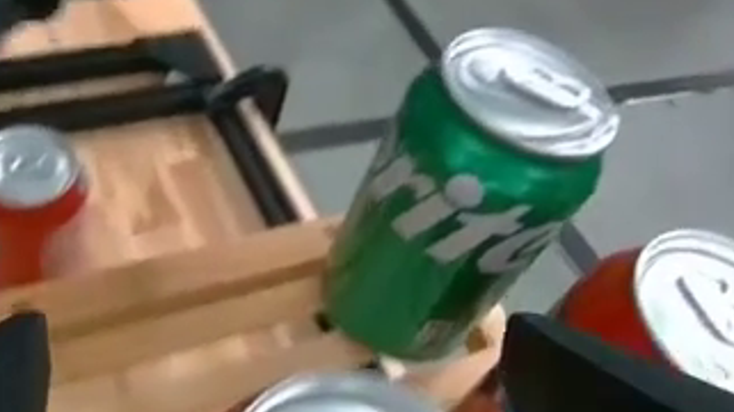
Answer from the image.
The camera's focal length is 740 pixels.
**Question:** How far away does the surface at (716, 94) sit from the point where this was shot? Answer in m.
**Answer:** Somewhere near 2.498 m.

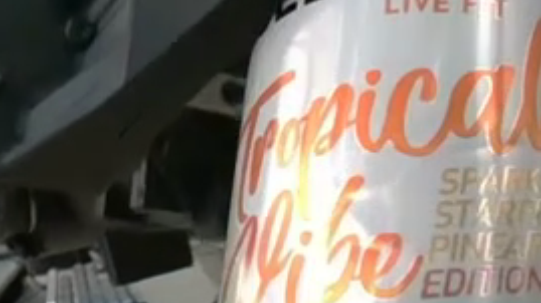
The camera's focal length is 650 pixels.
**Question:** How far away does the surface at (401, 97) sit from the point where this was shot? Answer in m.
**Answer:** Somewhere near 0.074 m.

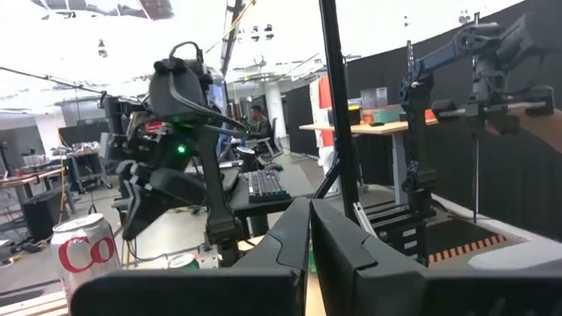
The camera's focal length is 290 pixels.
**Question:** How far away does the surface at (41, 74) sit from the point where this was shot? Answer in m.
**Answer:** Somewhere near 4.130 m.

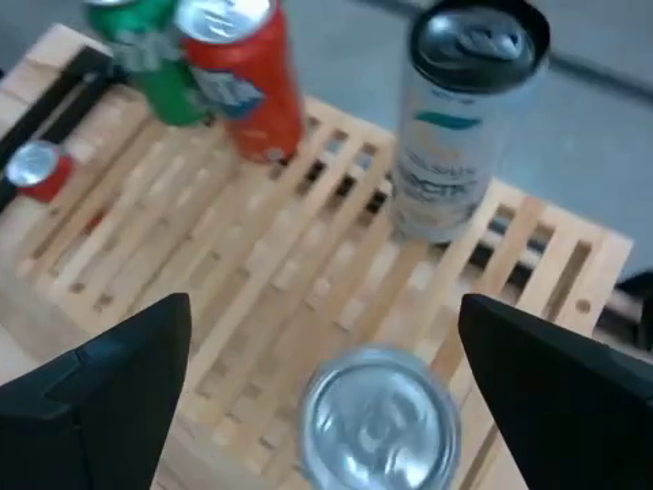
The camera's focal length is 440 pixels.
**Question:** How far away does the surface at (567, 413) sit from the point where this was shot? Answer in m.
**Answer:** Somewhere near 0.075 m.

